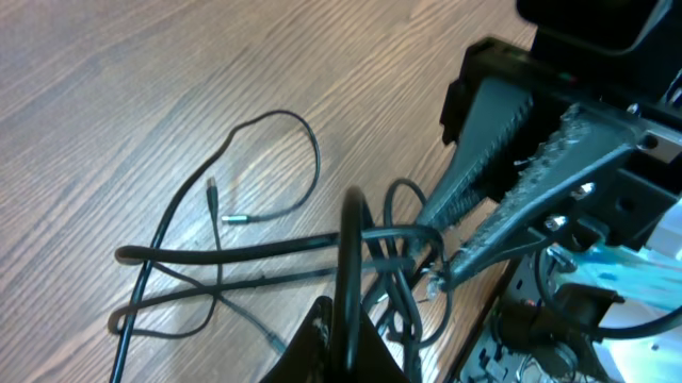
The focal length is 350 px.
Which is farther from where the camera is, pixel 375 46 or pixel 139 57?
pixel 375 46

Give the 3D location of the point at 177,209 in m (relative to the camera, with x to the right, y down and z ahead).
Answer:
(-0.189, 0.020, 0.396)

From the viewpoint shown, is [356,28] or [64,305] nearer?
[64,305]

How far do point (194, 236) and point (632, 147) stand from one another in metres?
0.392

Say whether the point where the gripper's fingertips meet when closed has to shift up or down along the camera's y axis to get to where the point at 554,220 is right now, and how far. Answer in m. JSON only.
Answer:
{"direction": "up", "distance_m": 0.022}

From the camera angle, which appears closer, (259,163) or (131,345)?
(131,345)

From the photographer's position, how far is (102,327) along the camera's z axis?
0.350 metres

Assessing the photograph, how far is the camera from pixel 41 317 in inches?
13.26

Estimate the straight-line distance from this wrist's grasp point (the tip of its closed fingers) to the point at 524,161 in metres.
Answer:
0.109

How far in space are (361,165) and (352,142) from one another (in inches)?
1.40

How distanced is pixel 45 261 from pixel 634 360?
1.835 feet

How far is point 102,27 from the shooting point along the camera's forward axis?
0.416 metres

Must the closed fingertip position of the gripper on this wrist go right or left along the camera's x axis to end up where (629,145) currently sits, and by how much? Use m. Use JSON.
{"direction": "right", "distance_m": 0.098}

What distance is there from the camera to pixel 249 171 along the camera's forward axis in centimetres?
43.1

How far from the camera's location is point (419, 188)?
0.499 m

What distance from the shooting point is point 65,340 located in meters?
0.338

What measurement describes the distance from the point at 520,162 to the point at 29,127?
18.63 inches

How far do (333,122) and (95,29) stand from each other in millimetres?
310

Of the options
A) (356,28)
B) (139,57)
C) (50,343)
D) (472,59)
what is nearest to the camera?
(472,59)

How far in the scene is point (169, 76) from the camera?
42.8 cm

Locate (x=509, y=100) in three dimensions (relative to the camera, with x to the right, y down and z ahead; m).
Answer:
(0.067, -0.037, 0.138)

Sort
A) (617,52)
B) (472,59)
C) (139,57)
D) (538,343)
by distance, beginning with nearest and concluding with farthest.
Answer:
1. (617,52)
2. (472,59)
3. (538,343)
4. (139,57)

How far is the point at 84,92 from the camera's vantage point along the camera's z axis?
1.293ft

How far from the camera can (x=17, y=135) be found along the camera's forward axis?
0.365 meters

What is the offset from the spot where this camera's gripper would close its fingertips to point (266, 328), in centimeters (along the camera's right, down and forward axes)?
(-8.5, 12.3, 30.1)

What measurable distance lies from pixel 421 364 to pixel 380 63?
42.8cm

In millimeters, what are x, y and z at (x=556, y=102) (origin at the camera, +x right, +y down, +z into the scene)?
(82, -34, 132)
